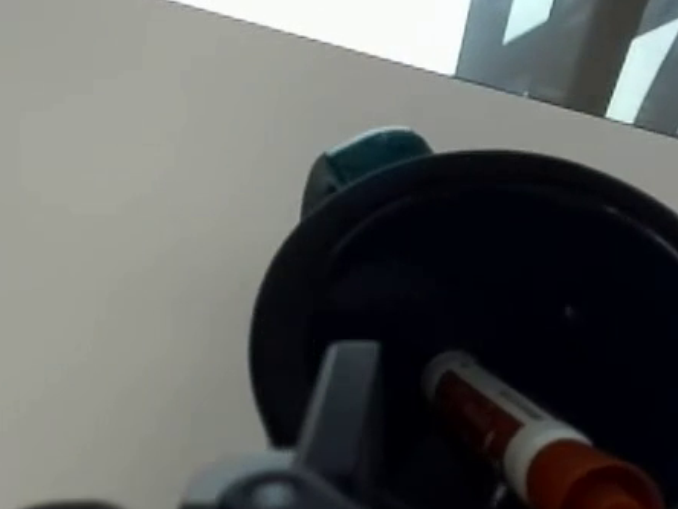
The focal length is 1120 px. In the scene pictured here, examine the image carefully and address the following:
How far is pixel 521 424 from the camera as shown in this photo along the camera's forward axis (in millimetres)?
213

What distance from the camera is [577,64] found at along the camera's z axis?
1232mm

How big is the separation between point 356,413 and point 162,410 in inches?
6.85

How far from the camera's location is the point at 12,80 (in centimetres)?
37.2

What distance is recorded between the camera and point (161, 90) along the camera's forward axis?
1.227 ft

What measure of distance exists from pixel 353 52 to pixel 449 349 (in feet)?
0.49

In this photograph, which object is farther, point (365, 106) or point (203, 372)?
point (365, 106)

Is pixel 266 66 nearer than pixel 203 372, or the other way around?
pixel 203 372

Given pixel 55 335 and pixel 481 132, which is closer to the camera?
pixel 55 335

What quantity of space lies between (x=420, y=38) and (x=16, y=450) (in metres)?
1.04

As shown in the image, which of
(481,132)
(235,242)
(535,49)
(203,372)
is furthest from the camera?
(535,49)

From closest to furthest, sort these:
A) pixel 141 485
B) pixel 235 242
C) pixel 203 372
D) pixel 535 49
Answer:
pixel 141 485, pixel 203 372, pixel 235 242, pixel 535 49

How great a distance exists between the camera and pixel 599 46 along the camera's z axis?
1205 mm

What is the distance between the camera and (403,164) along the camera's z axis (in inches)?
9.44

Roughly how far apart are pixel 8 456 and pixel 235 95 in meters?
0.14

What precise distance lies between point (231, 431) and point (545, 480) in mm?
124

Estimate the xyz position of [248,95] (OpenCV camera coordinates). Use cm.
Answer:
(-2.9, -5.3, 37.6)

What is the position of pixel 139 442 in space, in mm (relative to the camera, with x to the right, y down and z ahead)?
(-50, 48, 295)

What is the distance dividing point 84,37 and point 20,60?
0.074ft

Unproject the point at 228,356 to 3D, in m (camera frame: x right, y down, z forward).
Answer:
(-0.030, 0.028, 0.313)

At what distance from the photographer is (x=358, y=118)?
0.37 m

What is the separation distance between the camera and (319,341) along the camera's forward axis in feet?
0.74

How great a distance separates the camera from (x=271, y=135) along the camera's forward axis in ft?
1.20
